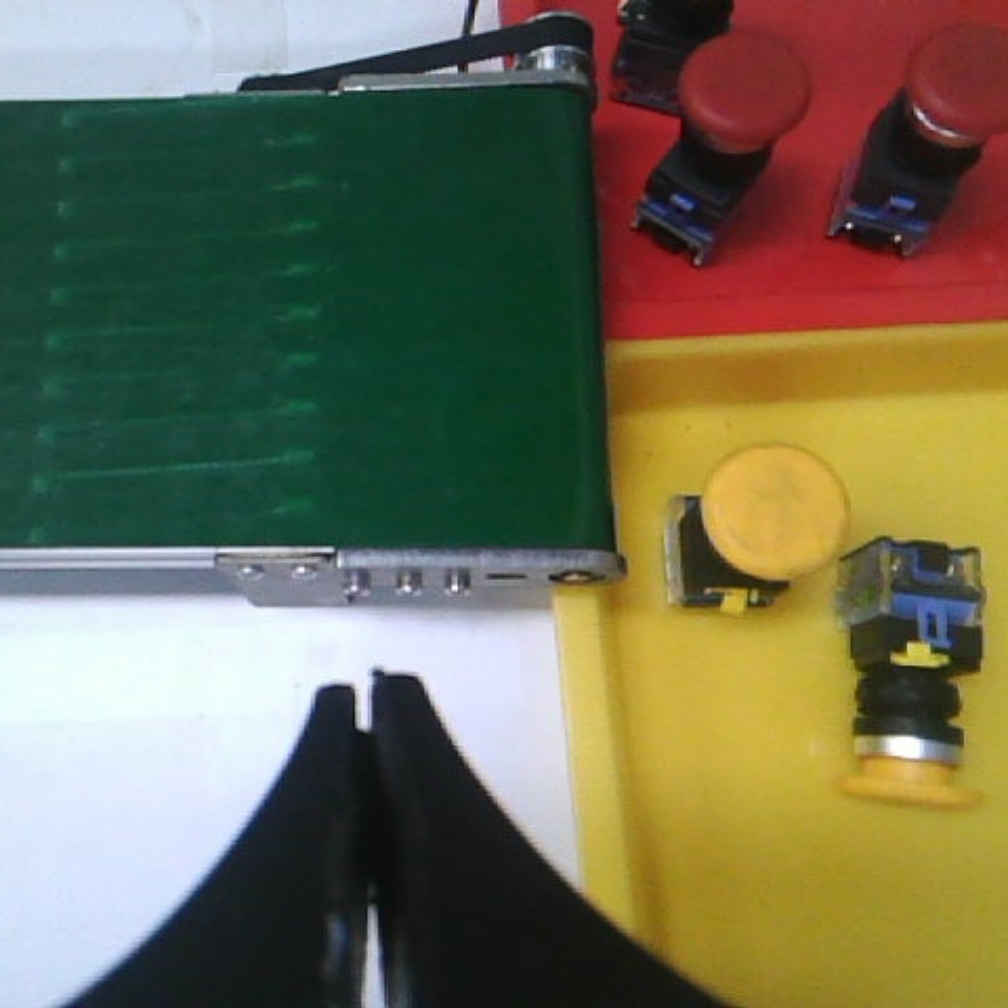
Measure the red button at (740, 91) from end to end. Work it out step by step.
Real span ~ 3.6 cm
Opposite edges: (701, 131), (786, 47)
Apparent span = sqrt((786 - 701)**2 + (131 - 47)**2) = 120 px
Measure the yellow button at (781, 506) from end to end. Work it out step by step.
Real span ~ 3.7 cm
Opposite edges: (711, 542), (839, 478)
Apparent span = sqrt((839 - 711)**2 + (542 - 478)**2) = 143 px
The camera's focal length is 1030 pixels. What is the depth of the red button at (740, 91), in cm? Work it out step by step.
Depth = focal length * real span / apparent span = 1030 * 3.6 / 120 = 30.9 cm
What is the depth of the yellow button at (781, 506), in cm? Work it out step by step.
Depth = focal length * real span / apparent span = 1030 * 3.7 / 143 = 26.7 cm
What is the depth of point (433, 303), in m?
0.304
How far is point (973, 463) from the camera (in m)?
0.351
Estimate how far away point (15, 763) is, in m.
0.345
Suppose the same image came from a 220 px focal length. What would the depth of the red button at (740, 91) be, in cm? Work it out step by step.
Depth = focal length * real span / apparent span = 220 * 3.6 / 120 = 6.6 cm
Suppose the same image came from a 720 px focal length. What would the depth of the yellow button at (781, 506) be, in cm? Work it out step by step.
Depth = focal length * real span / apparent span = 720 * 3.7 / 143 = 18.6 cm
